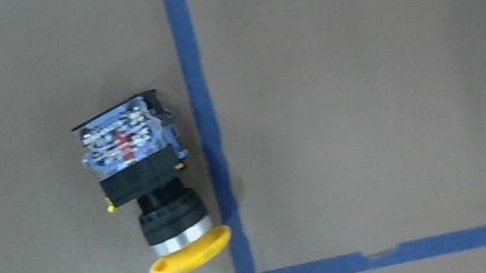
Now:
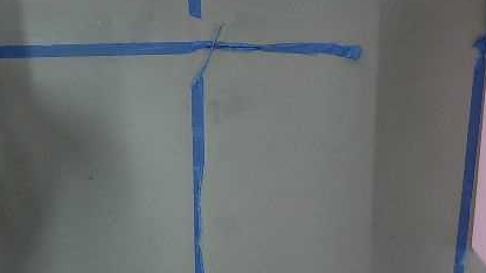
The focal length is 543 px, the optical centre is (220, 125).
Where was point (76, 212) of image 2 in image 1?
out of view
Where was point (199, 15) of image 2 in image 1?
out of view
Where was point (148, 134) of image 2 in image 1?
out of view
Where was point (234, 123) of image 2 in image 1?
out of view
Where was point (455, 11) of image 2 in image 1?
out of view
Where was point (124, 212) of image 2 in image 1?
out of view
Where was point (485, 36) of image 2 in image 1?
out of view
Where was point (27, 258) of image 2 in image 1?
out of view
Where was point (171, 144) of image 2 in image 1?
out of view
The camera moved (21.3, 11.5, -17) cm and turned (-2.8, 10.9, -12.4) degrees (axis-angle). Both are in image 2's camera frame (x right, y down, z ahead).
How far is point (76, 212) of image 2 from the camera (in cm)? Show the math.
Same point in image 1: out of view, so can't triangulate
Depth ≈ 46.5 cm
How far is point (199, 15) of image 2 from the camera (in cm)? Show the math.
Same point in image 1: out of view, so can't triangulate
Depth ≈ 43.2 cm
